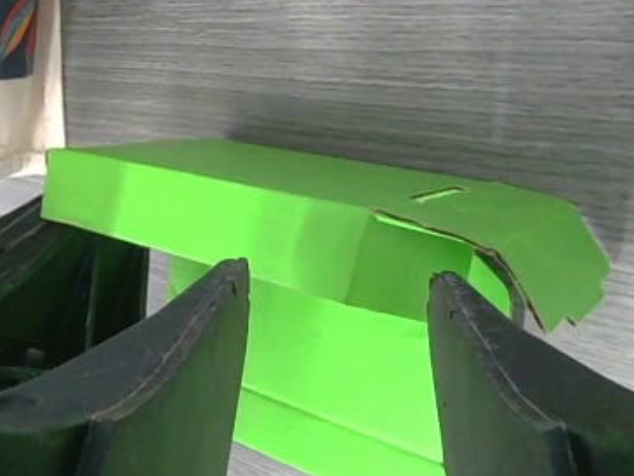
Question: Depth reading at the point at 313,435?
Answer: Approx. 0.268 m

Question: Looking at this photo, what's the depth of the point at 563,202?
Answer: Approx. 0.208 m

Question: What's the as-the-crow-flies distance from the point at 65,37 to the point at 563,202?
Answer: Approx. 0.262 m

